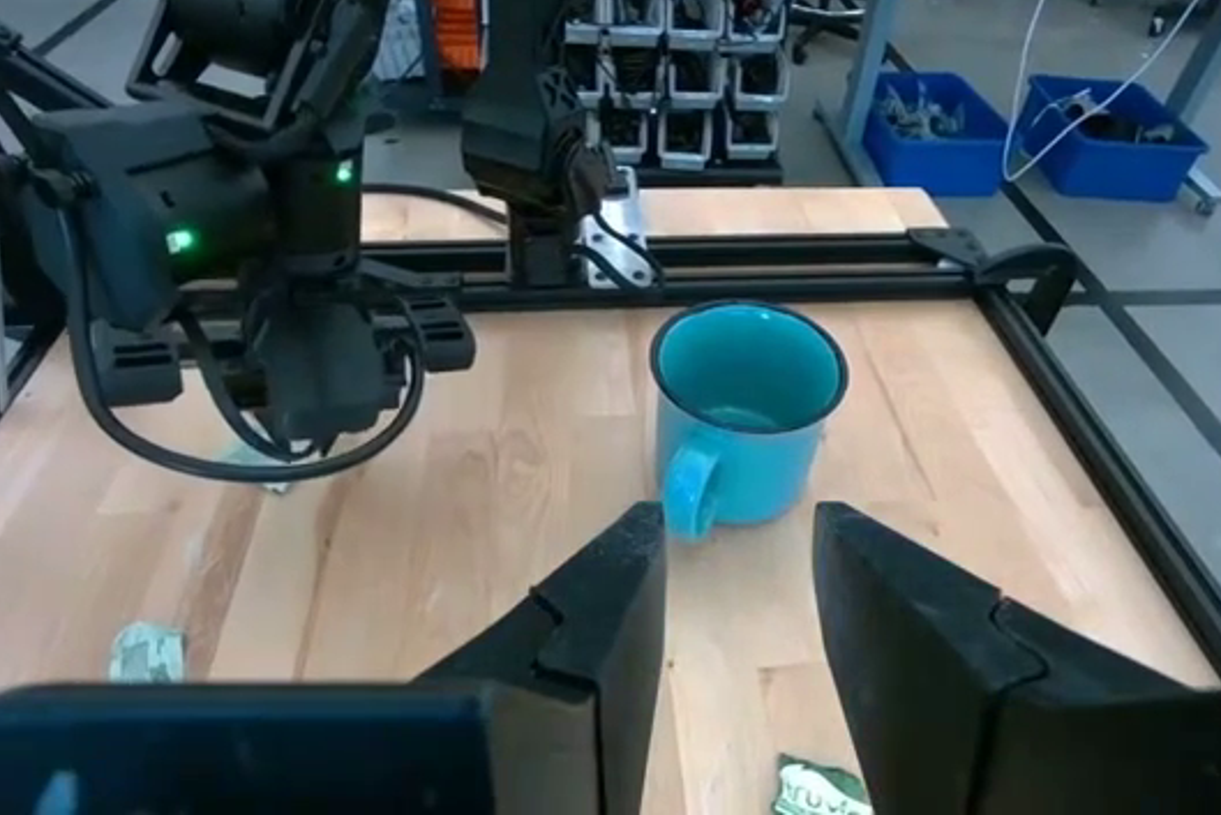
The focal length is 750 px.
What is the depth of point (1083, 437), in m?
0.509
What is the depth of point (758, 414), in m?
0.485
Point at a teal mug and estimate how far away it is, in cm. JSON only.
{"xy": [748, 368], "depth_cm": 47.1}
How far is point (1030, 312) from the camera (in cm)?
62.7
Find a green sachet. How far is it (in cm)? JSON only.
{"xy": [822, 783], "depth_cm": 34.8}
